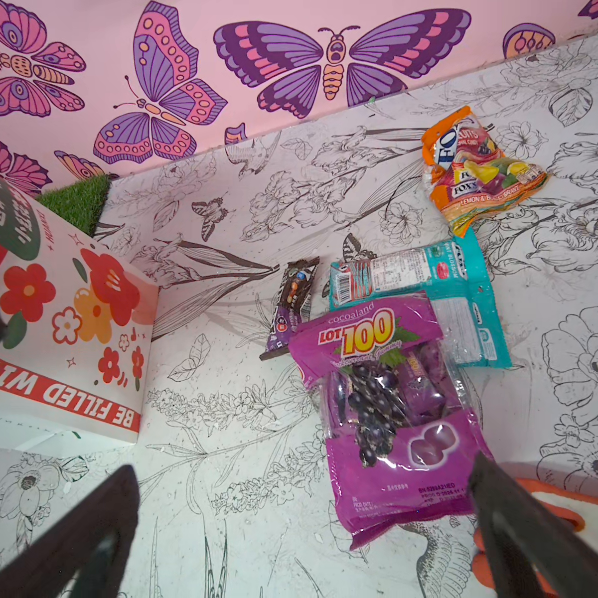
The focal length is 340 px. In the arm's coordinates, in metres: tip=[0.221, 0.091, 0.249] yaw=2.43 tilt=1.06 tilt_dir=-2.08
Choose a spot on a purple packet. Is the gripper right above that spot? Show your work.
Purple packet: at (300, 270)
Spot straight below the gripper: (394, 507)
Error right in the picture ≈ -0.079 m
Error up in the picture ≈ 0.221 m
Picture right, in the arm's axes = (cos(yaw), sin(yaw)) = (cos(2.43), sin(2.43)) = (-0.757, 0.653)
Picture up, in the arm's axes = (-sin(yaw), cos(yaw)) = (-0.653, -0.757)
Move = error right × picture right + error up × picture up = -0.079 × (-0.757, 0.653) + 0.221 × (-0.653, -0.757) = (-0.085, -0.219) m
Target = tip + move = (0.221, 0.091) + (-0.085, -0.219) = (0.136, -0.128) m
Length of the move = √((-0.085)² + (-0.219)²) = 0.235 m
Lined up (within 0.02 m)? 0.235 ≥ 0.02, so no
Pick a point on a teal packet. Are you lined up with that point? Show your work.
Teal packet: at (443, 268)
Spot straight below the gripper: (394, 507)
Error right in the picture ≈ 0.073 m
Error up in the picture ≈ 0.194 m
Picture right, in the arm's axes = (cos(yaw), sin(yaw)) = (cos(2.43), sin(2.43)) = (-0.757, 0.653)
Picture up, in the arm's axes = (-sin(yaw), cos(yaw)) = (-0.653, -0.757)
Move = error right × picture right + error up × picture up = 0.073 × (-0.757, 0.653) + 0.194 × (-0.653, -0.757) = (-0.182, -0.099) m
Target = tip + move = (0.221, 0.091) + (-0.182, -0.099) = (0.039, -0.008) m
Length of the move = √((-0.182)² + (-0.099)²) = 0.207 m
Lined up (within 0.02 m)? 0.207 ≥ 0.02, so no
